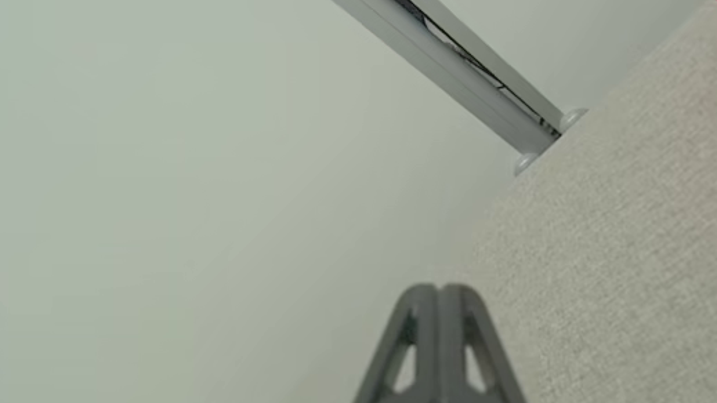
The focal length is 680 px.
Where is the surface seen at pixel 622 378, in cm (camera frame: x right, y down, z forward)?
(9.5, 6.4, 23.2)

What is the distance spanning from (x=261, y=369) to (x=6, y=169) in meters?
0.40

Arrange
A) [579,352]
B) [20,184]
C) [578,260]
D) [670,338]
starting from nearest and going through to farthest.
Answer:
[670,338], [579,352], [578,260], [20,184]

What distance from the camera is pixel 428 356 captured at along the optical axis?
8.3 centimetres

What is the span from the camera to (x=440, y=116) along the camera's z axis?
727 mm

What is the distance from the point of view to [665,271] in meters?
0.25

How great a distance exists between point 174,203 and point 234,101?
0.16 metres

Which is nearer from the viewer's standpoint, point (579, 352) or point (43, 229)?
point (579, 352)

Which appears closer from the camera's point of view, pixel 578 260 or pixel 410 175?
pixel 578 260

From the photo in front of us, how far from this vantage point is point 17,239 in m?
0.89

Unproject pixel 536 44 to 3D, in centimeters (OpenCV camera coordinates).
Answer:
(17.6, -15.6, 67.3)

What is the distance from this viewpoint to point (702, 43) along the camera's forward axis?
34.6 cm

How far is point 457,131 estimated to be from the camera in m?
0.73

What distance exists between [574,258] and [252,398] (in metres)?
0.78

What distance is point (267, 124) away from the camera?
76.2 centimetres

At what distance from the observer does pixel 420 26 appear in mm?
692

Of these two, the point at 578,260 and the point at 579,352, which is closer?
the point at 579,352

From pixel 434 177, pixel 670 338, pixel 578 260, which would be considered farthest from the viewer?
pixel 434 177

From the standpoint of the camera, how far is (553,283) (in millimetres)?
308

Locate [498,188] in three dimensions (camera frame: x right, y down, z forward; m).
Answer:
(0.157, -0.016, 0.761)

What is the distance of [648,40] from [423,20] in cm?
22.3

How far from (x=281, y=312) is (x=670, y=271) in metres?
0.70

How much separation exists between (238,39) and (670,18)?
0.42m
